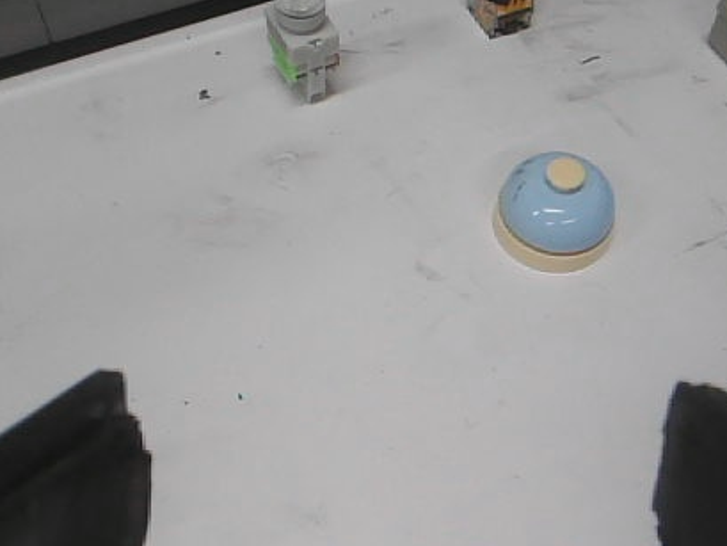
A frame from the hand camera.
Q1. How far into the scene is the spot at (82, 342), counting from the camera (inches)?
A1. 16.4 in

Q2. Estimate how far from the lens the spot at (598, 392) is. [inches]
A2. 15.9 in

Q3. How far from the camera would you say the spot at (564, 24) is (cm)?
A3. 54.3 cm

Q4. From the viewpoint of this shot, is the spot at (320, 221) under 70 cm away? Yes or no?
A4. Yes

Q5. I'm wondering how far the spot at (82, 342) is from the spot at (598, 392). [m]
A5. 0.241 m

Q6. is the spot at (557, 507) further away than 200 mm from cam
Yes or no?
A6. Yes

